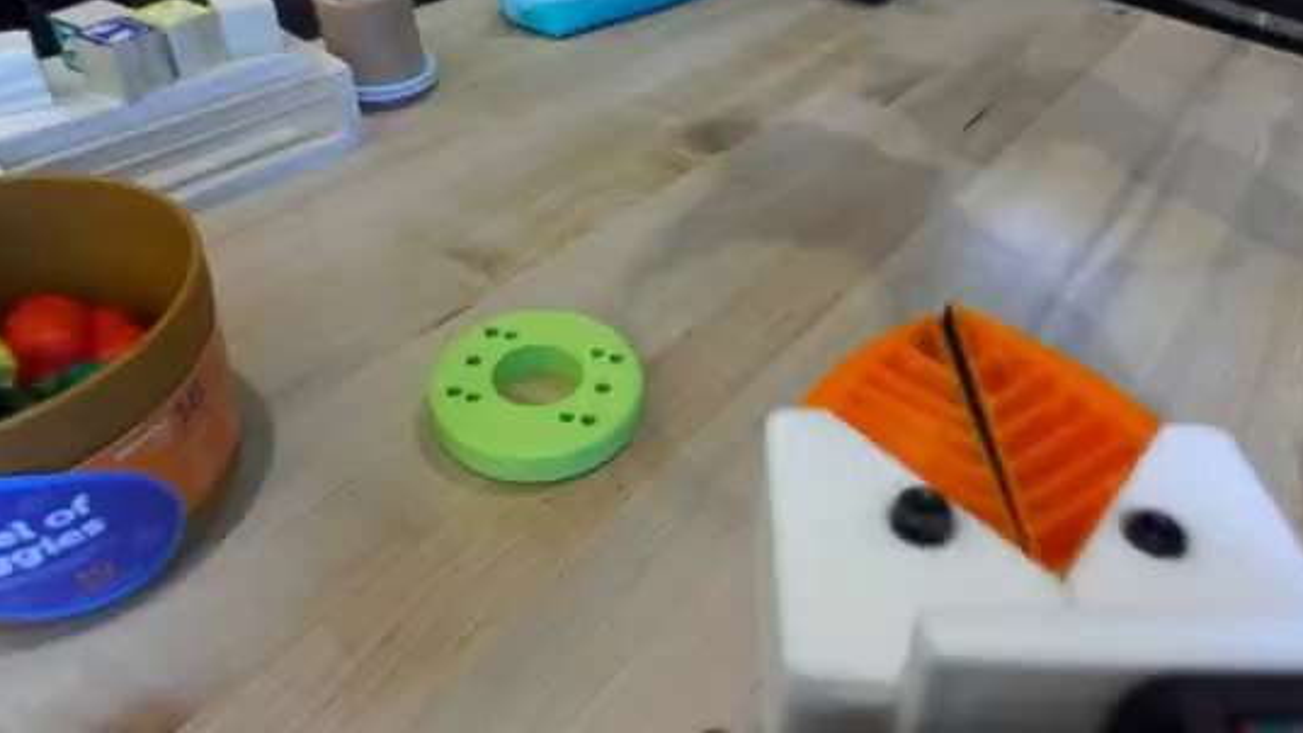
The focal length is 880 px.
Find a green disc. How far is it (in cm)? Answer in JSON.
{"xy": [539, 377], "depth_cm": 39.1}
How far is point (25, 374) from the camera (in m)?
0.295
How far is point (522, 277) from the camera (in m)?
0.453
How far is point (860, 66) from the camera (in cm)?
69.3
